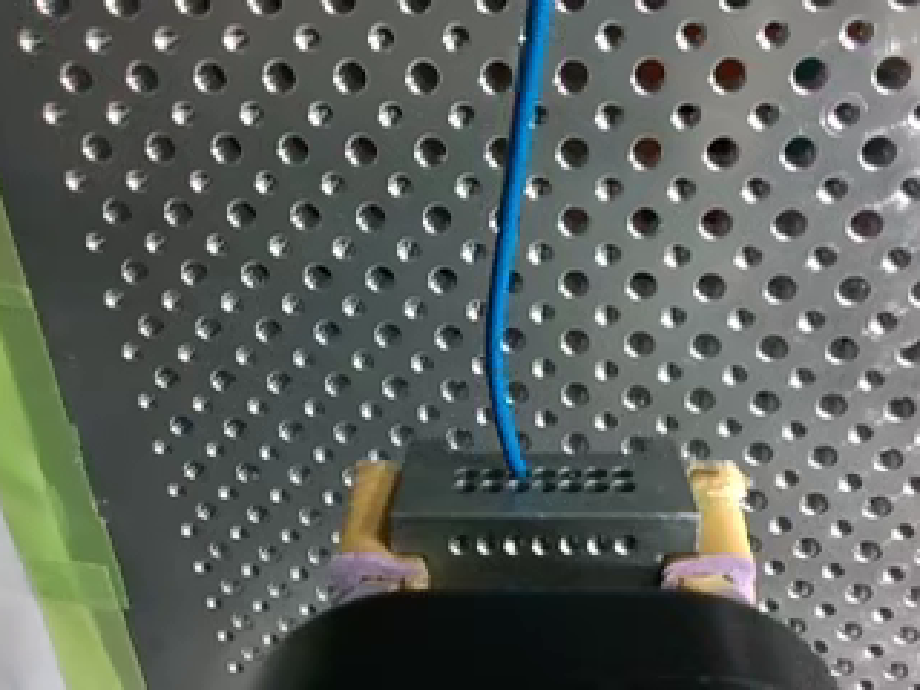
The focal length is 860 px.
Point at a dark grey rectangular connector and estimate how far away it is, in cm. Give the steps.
Location: (576, 527)
Edges: (392, 516), (697, 516)
Apparent span = 697 - 392 = 305 px
Physical span: about 3.9 cm
Distance = focal length * physical span / apparent span = 860 * 3.9 / 305 = 11.0 cm
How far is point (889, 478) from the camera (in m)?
0.28
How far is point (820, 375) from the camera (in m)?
0.26
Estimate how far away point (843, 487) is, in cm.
28.7
